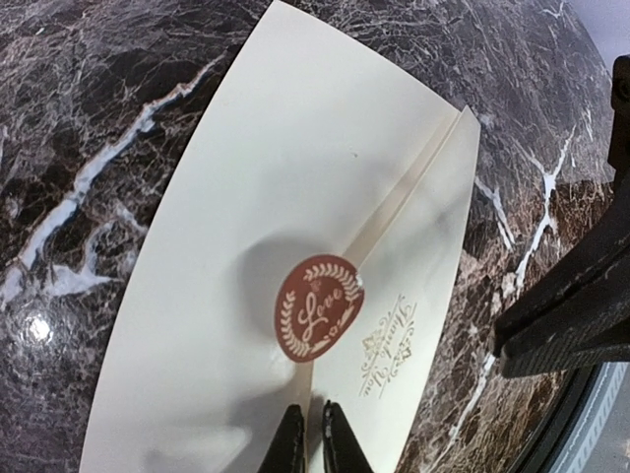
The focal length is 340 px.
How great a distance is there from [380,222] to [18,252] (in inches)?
4.59

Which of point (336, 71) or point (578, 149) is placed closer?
point (336, 71)

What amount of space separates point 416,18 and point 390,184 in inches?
4.03

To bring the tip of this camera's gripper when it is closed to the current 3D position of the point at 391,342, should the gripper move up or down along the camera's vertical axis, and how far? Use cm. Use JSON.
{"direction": "up", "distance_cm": 1.8}

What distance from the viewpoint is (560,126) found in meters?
0.195

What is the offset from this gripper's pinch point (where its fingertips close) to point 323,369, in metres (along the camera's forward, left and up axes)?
(0.008, -0.003, 0.013)

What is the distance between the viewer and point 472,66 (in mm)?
156

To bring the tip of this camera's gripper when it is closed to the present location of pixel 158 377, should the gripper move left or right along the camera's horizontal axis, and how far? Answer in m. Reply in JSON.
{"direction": "left", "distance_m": 0.044}

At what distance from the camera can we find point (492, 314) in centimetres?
13.6

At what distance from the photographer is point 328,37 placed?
0.391 feet

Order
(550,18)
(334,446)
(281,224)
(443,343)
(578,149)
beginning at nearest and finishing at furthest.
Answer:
(334,446), (281,224), (443,343), (578,149), (550,18)

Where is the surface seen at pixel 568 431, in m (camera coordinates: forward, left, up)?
(0.163, -0.187, -0.138)

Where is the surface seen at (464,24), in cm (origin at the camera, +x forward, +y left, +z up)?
(16.2, -9.6, 13.0)

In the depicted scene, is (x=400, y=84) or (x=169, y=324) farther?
(x=400, y=84)

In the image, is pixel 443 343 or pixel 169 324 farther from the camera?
pixel 443 343

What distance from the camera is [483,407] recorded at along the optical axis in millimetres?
129

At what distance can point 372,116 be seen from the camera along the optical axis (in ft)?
0.395

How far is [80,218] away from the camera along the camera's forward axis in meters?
0.081

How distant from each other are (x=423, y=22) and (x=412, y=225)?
114mm

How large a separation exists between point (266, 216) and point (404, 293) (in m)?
0.056

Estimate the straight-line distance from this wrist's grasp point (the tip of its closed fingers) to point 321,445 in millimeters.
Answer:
13

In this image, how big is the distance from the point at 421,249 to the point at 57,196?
0.123 m

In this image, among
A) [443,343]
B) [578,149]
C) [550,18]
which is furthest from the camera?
[550,18]

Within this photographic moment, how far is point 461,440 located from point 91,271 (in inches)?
6.25

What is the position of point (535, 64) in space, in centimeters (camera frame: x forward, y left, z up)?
(19.6, -17.8, 13.4)

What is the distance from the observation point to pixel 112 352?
8.0 centimetres

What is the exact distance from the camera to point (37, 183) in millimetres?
76
